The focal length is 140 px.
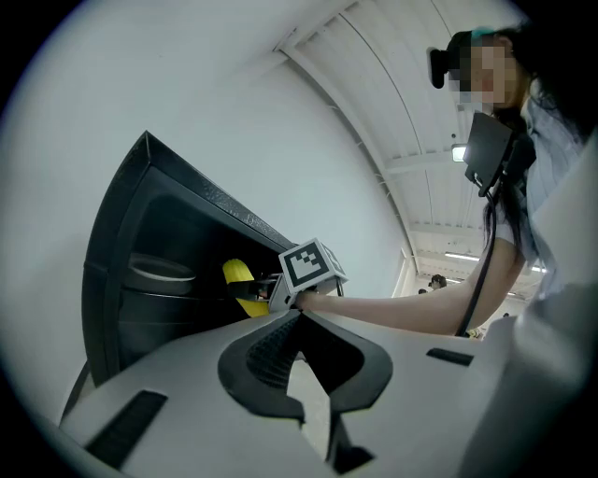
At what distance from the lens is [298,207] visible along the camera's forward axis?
3.561 ft

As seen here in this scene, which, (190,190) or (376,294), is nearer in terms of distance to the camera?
(190,190)

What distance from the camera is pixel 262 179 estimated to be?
88.6 centimetres

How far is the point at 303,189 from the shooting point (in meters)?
1.098

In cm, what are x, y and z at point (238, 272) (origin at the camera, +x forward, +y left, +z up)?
(25.8, 12.0, -6.5)

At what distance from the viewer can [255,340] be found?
0.203 feet

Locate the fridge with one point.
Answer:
[141,233]

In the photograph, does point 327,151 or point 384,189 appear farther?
point 384,189

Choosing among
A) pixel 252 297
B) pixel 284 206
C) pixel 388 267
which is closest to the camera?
pixel 252 297

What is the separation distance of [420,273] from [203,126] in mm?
6910

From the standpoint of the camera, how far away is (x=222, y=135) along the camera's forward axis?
2.249ft

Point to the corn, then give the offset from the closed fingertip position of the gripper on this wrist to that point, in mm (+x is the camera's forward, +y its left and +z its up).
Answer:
(241, 275), offset (144, 121, -18)

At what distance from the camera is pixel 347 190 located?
1.457 meters

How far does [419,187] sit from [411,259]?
2.932m

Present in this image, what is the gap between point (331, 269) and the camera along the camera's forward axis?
0.587 ft

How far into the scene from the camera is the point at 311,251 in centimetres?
20.0

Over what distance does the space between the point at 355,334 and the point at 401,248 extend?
12.649 ft

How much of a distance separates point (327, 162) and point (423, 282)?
6.033 m

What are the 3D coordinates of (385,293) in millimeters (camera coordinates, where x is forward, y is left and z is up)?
(2658, -1824, -1178)
